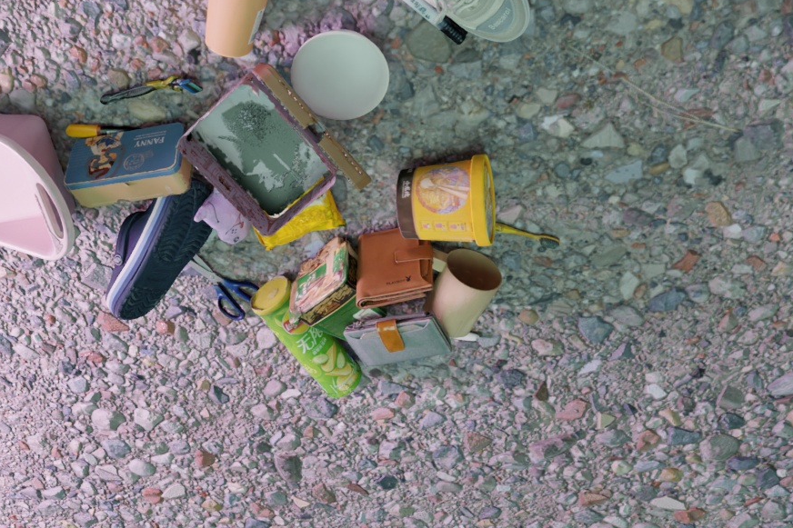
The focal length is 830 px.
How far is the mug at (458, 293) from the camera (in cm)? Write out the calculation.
Edges: (462, 248), (462, 337)
Physical size ~ 12.9 cm
Size in the image = 337 - 248 = 89 px
Depth = focal length * physical size / size in the image = 830 * 12.9 / 89 = 120.3 cm
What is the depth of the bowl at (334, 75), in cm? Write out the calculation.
Edges: (290, 75), (389, 75)
Physical size ~ 12.1 cm
Size in the image = 389 - 290 = 99 px
Depth = focal length * physical size / size in the image = 830 * 12.1 / 99 = 101.4 cm
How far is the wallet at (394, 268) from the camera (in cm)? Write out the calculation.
Edges: (394, 228), (393, 304)
Physical size ~ 10.4 cm
Size in the image = sqrt((394 - 393)**2 + (304 - 228)**2) = 76 px
Depth = focal length * physical size / size in the image = 830 * 10.4 / 76 = 113.6 cm
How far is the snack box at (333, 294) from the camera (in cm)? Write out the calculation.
Edges: (284, 325), (357, 276)
Physical size ~ 12.6 cm
Size in the image = sqrt((357 - 284)**2 + (325 - 276)**2) = 88 px
Depth = focal length * physical size / size in the image = 830 * 12.6 / 88 = 118.8 cm
